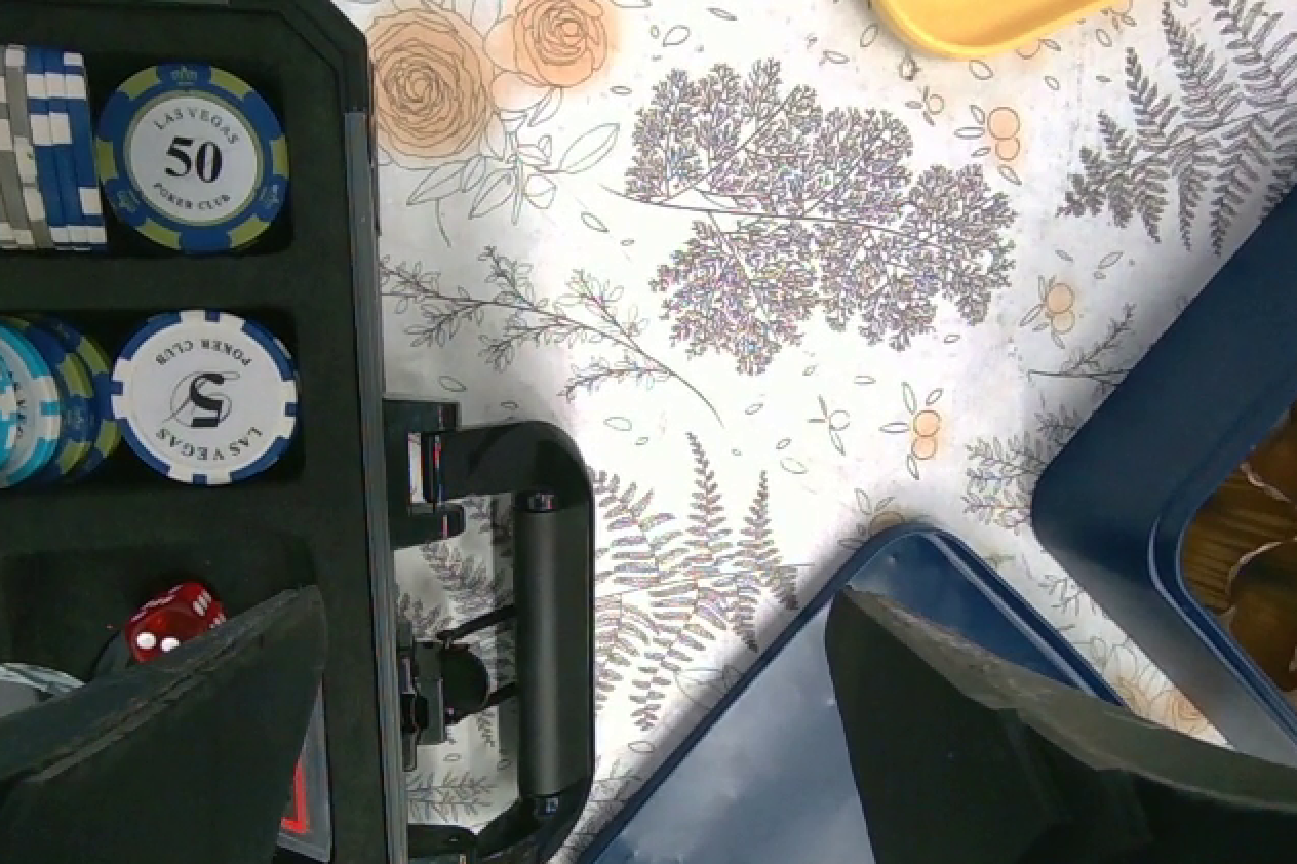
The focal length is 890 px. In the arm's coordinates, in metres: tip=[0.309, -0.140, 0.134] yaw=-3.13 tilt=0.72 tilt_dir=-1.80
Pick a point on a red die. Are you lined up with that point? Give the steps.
Red die: at (187, 610)
Spot straight below the gripper: (508, 505)
Gap right in the image ≈ -0.080 m
Gap up in the image ≈ -0.017 m
Image right, in the arm's axes = (cos(yaw), sin(yaw)) = (cos(-3.13), sin(-3.13)) = (-1.000, -0.012)
Image up, in the arm's axes = (-sin(yaw), cos(yaw)) = (0.012, -1.000)
Move = gap right · image right + gap up · image up = -0.080 · (-1.000, -0.012) + (-0.017) · (0.012, -1.000) = (0.080, 0.018) m
Target = tip + move = (0.309, -0.140) + (0.080, 0.018) = (0.389, -0.122) m
Length of the move = √(0.080² + 0.018²) = 0.082 m
Lined up (within 0.02 m)? 0.082 ≥ 0.02, so no
